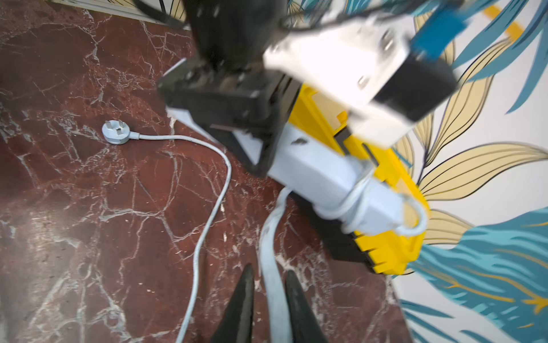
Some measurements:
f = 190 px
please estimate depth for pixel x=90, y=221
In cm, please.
28.2
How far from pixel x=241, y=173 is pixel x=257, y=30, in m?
0.336
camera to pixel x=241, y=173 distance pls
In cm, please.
41.9
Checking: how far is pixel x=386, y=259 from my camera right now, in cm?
32.0
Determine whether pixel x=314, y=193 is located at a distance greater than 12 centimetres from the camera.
Yes.
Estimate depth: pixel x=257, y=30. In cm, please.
9.5
